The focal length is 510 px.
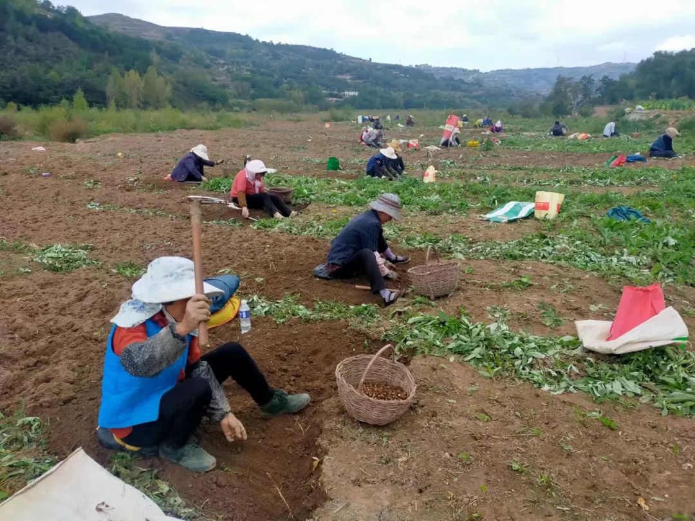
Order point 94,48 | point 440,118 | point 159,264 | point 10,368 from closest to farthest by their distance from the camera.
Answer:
point 159,264
point 10,368
point 440,118
point 94,48

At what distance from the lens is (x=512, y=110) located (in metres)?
47.3

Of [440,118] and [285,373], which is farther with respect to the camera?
[440,118]

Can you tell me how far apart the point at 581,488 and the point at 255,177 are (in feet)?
22.3

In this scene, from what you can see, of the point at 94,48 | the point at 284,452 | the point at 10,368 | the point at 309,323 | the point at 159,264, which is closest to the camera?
the point at 159,264

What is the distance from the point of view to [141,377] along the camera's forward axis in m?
2.62

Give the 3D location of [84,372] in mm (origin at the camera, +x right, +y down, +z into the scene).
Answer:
(-1969, 836, 3809)

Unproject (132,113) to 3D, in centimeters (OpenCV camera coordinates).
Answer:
(-1352, -924, 3194)

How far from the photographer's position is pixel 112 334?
8.52 feet

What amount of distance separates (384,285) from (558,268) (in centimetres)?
212

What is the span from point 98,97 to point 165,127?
685 inches

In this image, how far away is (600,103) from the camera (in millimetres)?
54531

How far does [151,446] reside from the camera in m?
2.84

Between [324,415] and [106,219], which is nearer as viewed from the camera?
[324,415]

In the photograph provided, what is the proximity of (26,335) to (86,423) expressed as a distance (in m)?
1.60

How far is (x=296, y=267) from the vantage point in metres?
6.08

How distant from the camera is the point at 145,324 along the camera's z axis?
2582 mm

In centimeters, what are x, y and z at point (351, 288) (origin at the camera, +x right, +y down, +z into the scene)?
(4, 30, 552)

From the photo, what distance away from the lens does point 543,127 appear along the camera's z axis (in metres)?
32.2

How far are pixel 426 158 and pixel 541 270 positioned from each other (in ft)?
39.4

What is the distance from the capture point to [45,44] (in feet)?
168

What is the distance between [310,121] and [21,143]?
25.3 m
